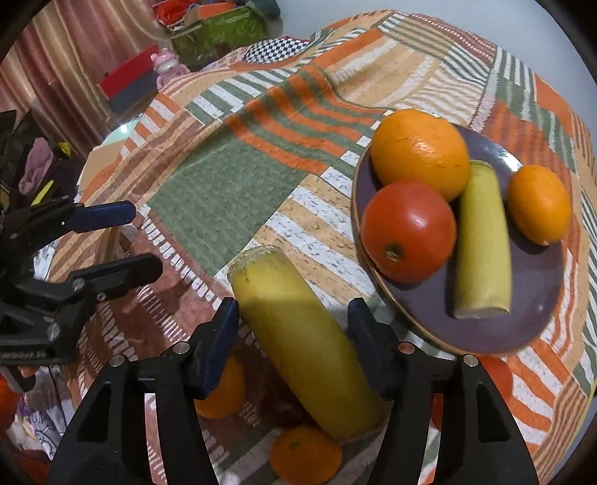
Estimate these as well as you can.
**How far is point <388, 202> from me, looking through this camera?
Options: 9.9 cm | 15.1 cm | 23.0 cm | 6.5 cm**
9.9 cm

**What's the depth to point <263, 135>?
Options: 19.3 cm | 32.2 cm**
19.3 cm

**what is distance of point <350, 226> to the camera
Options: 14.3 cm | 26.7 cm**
14.3 cm

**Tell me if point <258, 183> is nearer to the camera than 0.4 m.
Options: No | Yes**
Yes

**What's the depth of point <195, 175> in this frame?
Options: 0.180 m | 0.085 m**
0.180 m

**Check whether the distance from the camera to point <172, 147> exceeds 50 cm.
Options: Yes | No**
No

